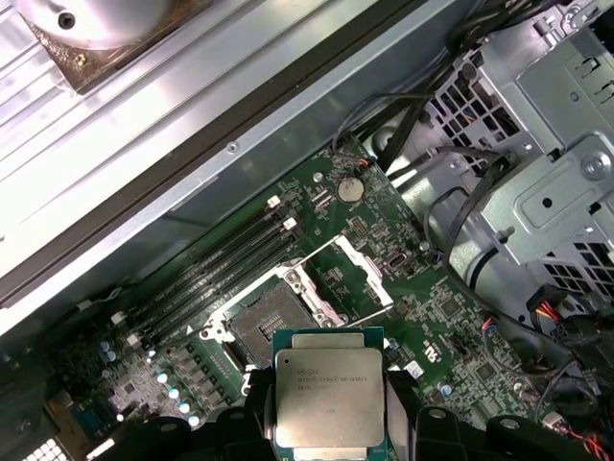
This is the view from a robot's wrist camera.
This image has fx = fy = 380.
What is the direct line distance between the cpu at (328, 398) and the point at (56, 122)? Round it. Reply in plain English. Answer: 13 in
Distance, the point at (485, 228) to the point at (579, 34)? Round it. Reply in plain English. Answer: Close to 5 in.
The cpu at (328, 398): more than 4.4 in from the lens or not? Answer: Yes.
